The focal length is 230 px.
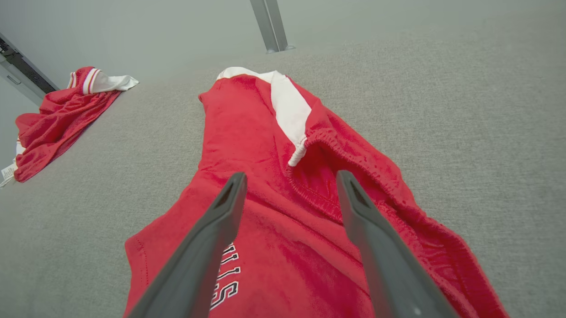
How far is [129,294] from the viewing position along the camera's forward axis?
191mm

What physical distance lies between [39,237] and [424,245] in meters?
0.440

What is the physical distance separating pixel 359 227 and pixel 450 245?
10.1cm

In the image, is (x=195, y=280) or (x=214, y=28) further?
(x=214, y=28)

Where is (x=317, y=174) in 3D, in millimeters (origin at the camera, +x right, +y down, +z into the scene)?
(29, 13, 188)

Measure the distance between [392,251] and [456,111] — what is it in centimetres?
21.6

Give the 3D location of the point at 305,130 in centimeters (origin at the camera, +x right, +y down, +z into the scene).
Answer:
(2.0, -2.5, 20.0)

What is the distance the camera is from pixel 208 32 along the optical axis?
2.375 feet

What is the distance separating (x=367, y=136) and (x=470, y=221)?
10.7 cm

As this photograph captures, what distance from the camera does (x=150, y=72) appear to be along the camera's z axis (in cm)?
85.9

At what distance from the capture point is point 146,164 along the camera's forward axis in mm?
292

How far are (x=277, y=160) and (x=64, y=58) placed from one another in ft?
3.637

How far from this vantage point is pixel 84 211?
27.8 centimetres

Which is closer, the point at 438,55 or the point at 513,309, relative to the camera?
the point at 513,309

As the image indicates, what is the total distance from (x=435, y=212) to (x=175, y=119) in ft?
1.133

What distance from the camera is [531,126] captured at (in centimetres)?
18.8

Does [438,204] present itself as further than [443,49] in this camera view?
No

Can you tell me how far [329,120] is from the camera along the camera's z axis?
21.1 cm

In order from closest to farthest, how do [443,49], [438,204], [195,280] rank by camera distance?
1. [195,280]
2. [438,204]
3. [443,49]

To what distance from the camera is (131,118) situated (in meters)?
0.390

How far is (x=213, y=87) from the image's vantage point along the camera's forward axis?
13.49 inches

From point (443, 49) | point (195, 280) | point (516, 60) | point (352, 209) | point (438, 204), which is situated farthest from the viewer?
point (443, 49)

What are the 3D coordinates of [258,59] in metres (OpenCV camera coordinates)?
(-0.045, -0.185, 0.414)
